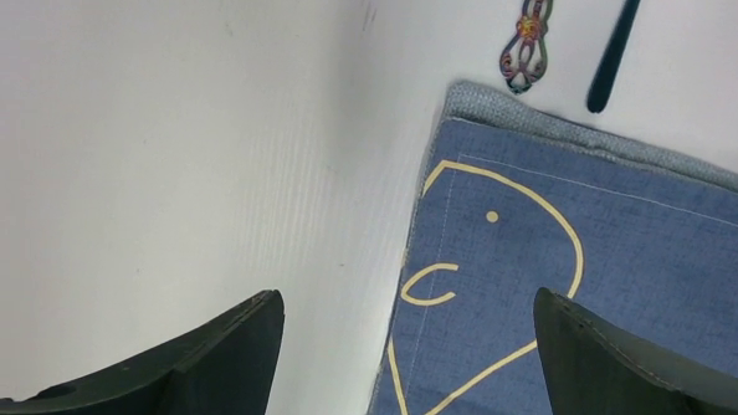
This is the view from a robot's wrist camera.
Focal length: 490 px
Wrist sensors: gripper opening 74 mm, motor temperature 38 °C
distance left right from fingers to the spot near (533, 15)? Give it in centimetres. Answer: 6.6cm to the right
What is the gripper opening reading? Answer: 74 mm
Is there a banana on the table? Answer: No, there is no banana in view.
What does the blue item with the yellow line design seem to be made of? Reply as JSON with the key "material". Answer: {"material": "fabric"}
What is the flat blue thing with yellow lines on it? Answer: A piece of cloth
